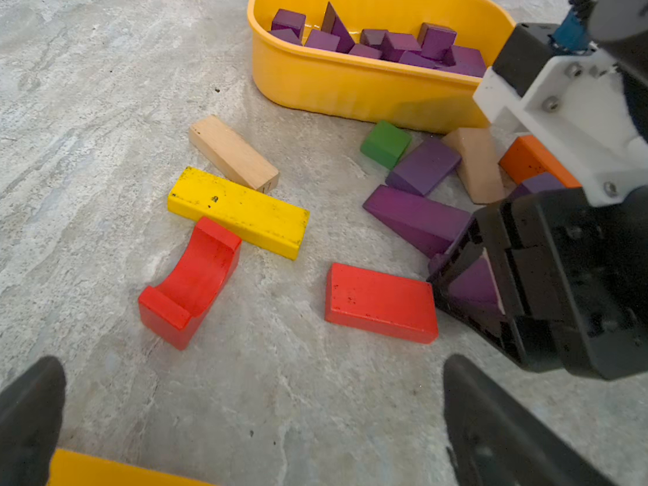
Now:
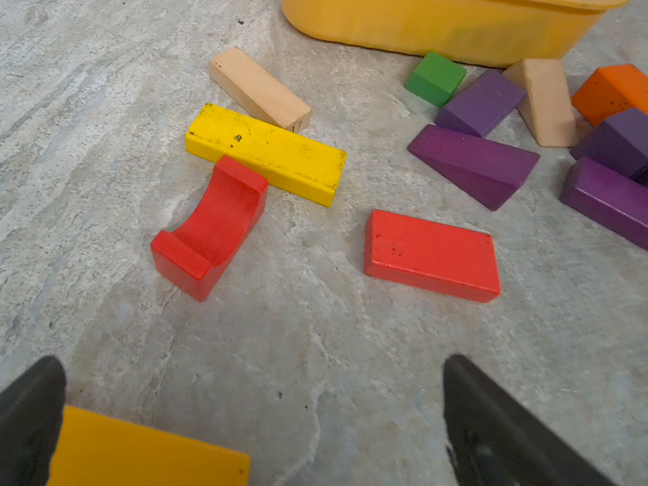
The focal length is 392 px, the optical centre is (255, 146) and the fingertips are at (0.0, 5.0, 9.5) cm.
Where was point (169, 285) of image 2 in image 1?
[152, 335]
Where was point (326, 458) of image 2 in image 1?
out of view
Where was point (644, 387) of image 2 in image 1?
[558, 413]
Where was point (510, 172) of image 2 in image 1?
[447, 227]
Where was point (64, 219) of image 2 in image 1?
[56, 275]
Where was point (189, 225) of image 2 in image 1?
[171, 279]
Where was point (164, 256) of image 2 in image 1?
[148, 308]
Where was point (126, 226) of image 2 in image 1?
[113, 281]
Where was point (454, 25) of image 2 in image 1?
[399, 99]
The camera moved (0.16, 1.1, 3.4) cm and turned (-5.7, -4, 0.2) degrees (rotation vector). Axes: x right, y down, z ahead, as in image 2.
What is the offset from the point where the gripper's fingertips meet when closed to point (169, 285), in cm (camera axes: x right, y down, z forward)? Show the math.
In image 1: (152, 335)
Lens distortion: small
With the camera's turn undone = (152, 335) rotated by (5.7, 4, -0.2) degrees = (185, 287)
Disparity in x = 185 − 169 = 16 px
Pixels from centre = 185 − 255 = -70 px
Depth = (focal length × move right − pixels from centre × move ahead) ÷ disparity = (392 × 0.16 − (-70) × 3.4) ÷ 16 = (62.72 − (-238)) ÷ 16 = 300.72 ÷ 16 = 18.8 cm
Right of the camera ≈ -4.1 cm
Down from the camera ≈ 6.2 cm
Offset = (right, down, depth) − fingertips = (-4.1, 6.2, 18.8) − (0.0, 5.0, 9.5) = (-4.1, 1.2, 9.3) cm
Between the fingers? no
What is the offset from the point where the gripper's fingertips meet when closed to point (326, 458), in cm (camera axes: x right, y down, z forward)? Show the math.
In image 1: out of view, so can't triangulate
Depth by eye ≈ 15.3 cm
Right of the camera ≈ 2.8 cm
Down from the camera ≈ 11.4 cm
Offset = (right, down, depth) − fingertips = (2.8, 11.4, 15.3) − (0.0, 5.0, 9.5) = (2.8, 6.4, 5.8) cm
Between the fingers? no
